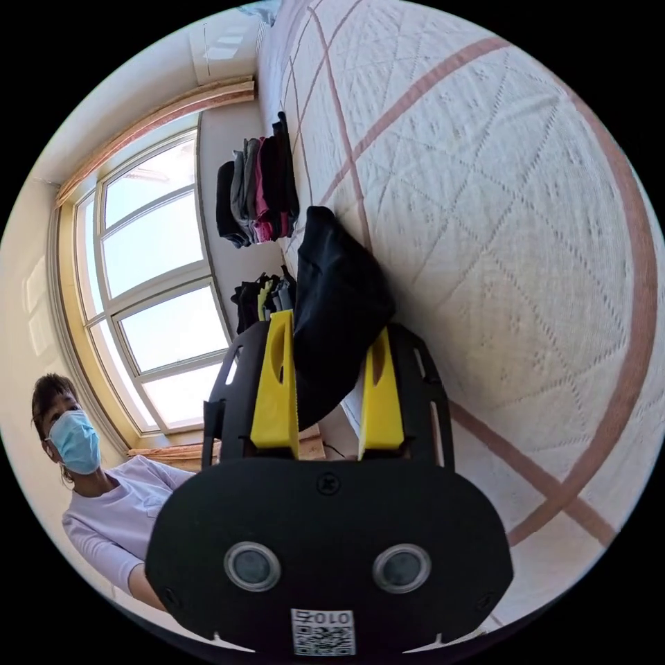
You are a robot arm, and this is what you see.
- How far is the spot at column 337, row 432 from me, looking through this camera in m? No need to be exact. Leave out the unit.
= 1.8
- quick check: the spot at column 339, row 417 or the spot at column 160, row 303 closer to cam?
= spot at column 160, row 303
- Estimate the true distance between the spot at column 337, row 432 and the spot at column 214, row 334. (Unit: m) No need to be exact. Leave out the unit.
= 1.5
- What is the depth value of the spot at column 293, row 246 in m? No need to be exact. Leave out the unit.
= 0.6
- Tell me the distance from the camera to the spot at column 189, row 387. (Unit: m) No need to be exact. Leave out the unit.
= 1.6
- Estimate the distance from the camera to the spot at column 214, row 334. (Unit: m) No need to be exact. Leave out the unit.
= 1.4
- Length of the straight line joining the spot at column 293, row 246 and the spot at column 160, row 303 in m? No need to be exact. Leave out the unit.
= 1.4
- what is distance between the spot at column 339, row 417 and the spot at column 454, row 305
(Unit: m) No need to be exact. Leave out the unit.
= 1.9
